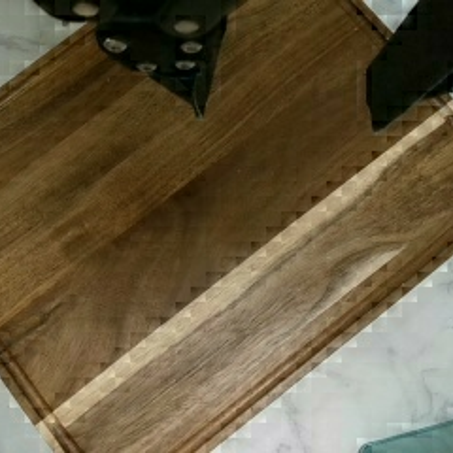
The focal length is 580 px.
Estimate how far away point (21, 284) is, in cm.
43.5
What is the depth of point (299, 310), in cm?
42.5
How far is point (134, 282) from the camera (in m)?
0.431
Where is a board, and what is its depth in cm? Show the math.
Location: (163, 253)
Edges: (75, 34), (321, 362)
Size in pixels = sqrt((321 - 75)^2 + (362 - 34)^2) = 410 px
Actual size ≈ 31.7 cm
Distance from the camera = focal length * actual size / size in pixels = 580 * 31.7 / 410 = 44.8 cm
